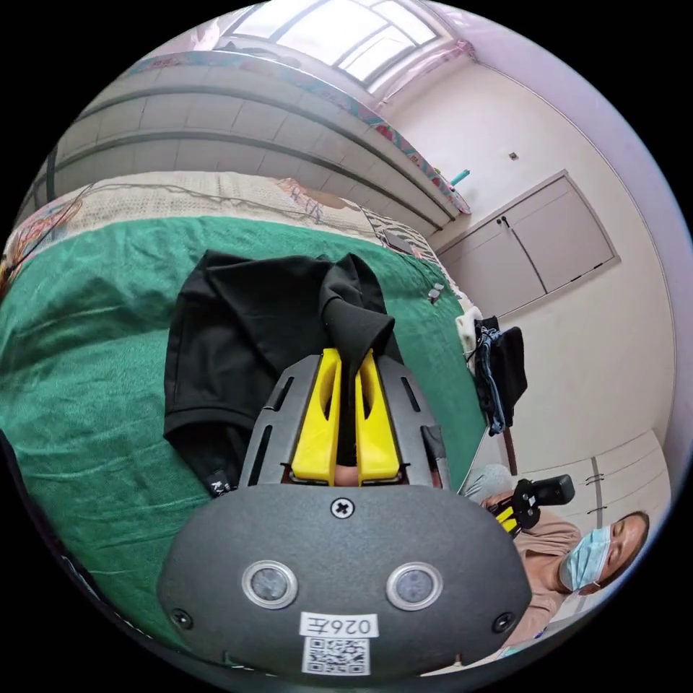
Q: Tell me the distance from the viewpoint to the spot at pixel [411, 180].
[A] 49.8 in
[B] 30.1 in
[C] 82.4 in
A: A
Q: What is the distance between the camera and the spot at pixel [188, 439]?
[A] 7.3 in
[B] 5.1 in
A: A
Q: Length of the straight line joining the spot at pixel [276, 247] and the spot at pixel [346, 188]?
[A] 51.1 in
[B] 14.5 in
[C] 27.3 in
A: A
